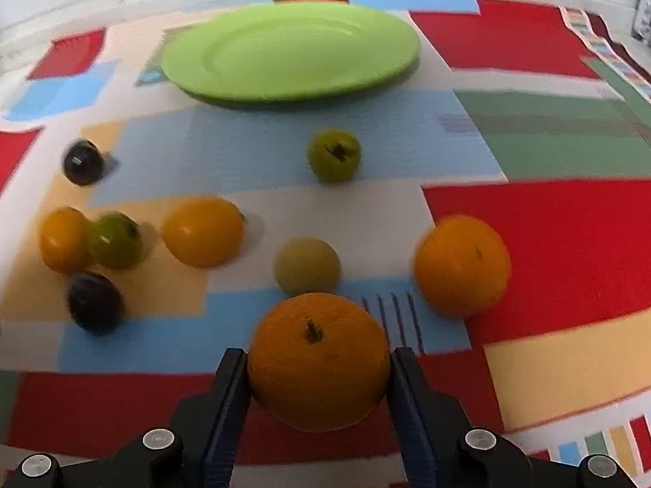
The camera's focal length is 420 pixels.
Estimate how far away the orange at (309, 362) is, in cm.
10.8
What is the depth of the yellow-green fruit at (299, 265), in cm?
17.2
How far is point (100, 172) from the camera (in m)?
0.24
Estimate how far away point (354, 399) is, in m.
0.10
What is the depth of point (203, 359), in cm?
16.5
